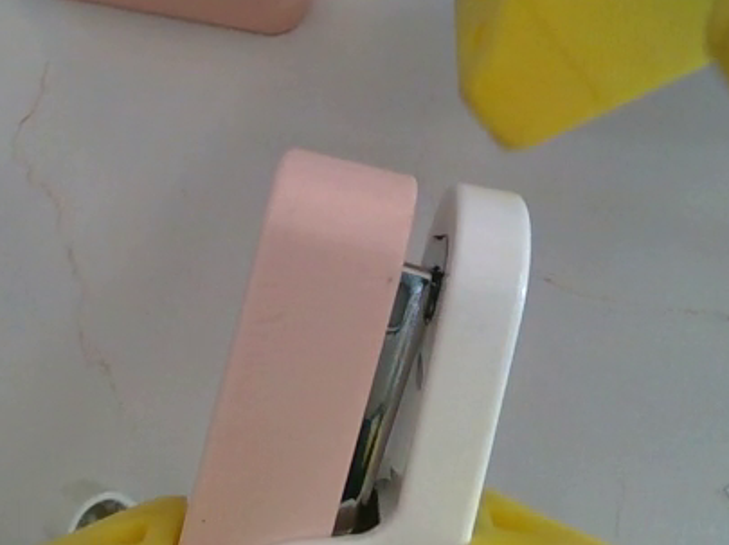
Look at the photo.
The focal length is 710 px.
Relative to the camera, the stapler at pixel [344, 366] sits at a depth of 7 cm.
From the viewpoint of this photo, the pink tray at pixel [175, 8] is 39 cm away.
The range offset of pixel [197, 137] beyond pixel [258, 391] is 28 cm.
